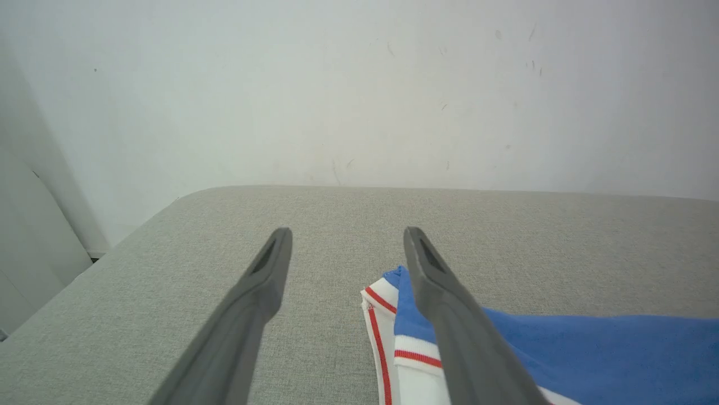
| pixel [582, 188] farther than pixel [360, 210] by (mm) | 224 |
| pixel [144, 324] range from camera (mm) | 253 |
| pixel [508, 306] z-depth (mm) | 248 |
